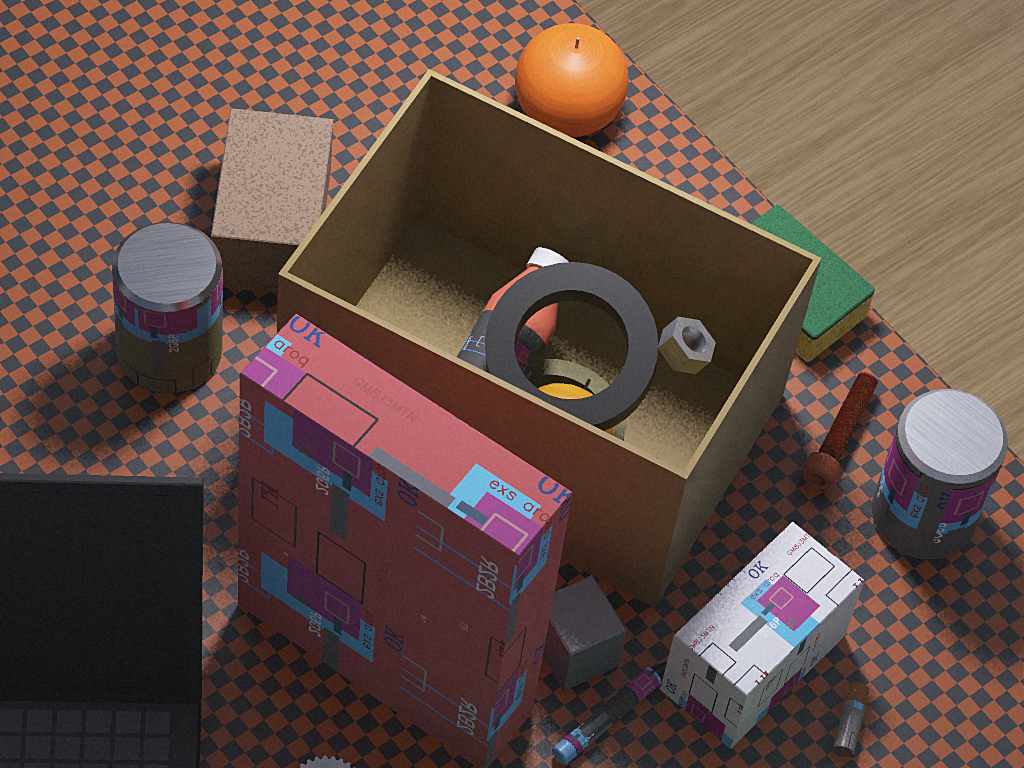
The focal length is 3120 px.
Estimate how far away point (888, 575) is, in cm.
214.3
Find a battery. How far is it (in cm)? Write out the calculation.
Pixel: (851, 719)
Endpoints: (842, 756), (860, 683)
Size in pixels = sqrt((860 - 842)^2 + (756 - 683)^2) = 75 px
True size ≈ 5.2 cm
Depth = focal length * true size / size in pixels = 3120 * 5.2 / 75 = 216.3 cm
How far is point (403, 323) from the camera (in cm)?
222.0
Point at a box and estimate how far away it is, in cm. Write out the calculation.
Pixel: (395, 540)
Endpoints: (239, 445), (544, 642)
Size in pixels = sqrt((544 - 239)^2 + (642 - 445)^2) = 363 px
True size ≈ 22.9 cm
Depth = focal length * true size / size in pixels = 3120 * 22.9 / 363 = 196.8 cm
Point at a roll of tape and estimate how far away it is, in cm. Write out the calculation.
Pixel: (595, 292)
Endpoints: (501, 298), (653, 374)
Size in pixels = sqrt((653 - 501)^2 + (374 - 298)^2) = 170 px
True size ≈ 11.4 cm
Depth = focal length * true size / size in pixels = 3120 * 11.4 / 170 = 209.2 cm
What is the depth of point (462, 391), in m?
2.028
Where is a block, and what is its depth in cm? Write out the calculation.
Pixel: (582, 634)
Endpoints: (544, 647), (616, 615)
Size in pixels = sqrt((616 - 544)^2 + (647 - 615)^2) = 79 px
True size ≈ 5.4 cm
Depth = focal length * true size / size in pixels = 3120 * 5.4 / 79 = 213.3 cm
